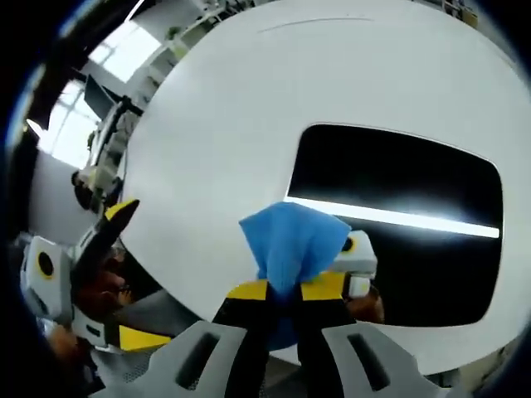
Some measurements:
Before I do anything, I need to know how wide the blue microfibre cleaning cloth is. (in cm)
approx. 5.4 cm

